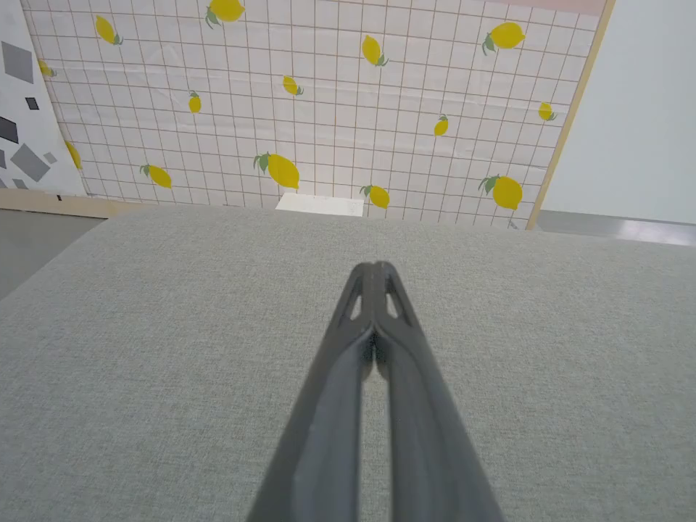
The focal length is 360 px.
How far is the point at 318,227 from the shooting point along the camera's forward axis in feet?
1.358

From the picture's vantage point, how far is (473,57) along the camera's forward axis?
74.2 centimetres

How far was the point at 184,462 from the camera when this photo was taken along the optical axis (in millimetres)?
199

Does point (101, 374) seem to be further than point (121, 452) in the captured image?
Yes

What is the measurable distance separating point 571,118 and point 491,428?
0.852m

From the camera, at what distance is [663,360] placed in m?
0.262

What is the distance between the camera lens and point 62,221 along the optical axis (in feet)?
3.544

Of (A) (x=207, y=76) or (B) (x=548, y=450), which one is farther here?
(A) (x=207, y=76)

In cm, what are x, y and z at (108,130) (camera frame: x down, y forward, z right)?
(-33.9, 90.5, -61.8)

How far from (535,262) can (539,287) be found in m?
0.049

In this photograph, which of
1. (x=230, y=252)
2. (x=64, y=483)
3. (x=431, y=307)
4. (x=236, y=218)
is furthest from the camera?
(x=236, y=218)

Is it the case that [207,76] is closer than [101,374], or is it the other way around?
[101,374]

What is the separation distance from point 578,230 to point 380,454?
120.6cm

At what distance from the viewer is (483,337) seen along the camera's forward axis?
275 mm

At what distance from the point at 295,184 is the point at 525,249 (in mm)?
685

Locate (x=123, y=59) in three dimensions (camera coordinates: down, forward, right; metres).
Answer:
(-0.466, 0.796, -0.517)

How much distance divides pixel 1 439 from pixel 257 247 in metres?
0.233

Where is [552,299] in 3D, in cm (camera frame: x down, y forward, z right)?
(3.4, 31.6, 18.6)

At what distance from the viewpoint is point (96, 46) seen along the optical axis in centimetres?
78.2

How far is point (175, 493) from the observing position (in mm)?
187

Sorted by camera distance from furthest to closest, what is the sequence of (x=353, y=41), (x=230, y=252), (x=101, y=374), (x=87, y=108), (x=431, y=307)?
(x=87, y=108) > (x=353, y=41) > (x=230, y=252) > (x=431, y=307) > (x=101, y=374)

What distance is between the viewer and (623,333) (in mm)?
284

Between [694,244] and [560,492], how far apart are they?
1.434 m
